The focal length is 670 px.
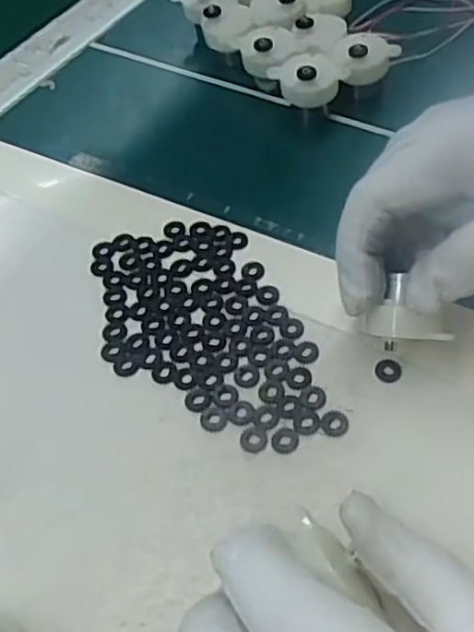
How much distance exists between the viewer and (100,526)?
0.838 ft

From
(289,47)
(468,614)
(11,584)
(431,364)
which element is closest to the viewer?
(468,614)

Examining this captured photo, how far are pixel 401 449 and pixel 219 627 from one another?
9.7 cm

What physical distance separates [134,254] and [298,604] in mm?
193

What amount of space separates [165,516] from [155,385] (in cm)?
5.6

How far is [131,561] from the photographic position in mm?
246

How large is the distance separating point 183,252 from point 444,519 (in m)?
0.171

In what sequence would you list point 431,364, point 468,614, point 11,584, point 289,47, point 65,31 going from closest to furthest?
point 468,614 < point 11,584 < point 431,364 < point 289,47 < point 65,31

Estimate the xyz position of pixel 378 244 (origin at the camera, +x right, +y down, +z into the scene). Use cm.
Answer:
(5.5, -2.7, 25.2)

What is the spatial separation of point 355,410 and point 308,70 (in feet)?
0.621

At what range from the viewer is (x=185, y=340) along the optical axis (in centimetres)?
29.7

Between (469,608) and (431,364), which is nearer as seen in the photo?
(469,608)

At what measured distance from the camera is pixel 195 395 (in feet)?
0.917

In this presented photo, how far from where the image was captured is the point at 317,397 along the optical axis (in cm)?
27.1

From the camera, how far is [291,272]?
1.027 ft

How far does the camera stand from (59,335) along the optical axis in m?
0.307

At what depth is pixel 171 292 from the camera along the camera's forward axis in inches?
12.37

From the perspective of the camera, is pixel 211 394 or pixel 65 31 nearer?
pixel 211 394

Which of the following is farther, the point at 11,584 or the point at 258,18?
the point at 258,18

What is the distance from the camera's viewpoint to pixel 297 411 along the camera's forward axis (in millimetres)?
269

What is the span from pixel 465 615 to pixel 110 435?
0.149 meters

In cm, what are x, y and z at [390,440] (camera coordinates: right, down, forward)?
(6.0, 4.9, 25.7)

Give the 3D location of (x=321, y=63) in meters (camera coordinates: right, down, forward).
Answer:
(0.047, -0.140, 0.365)
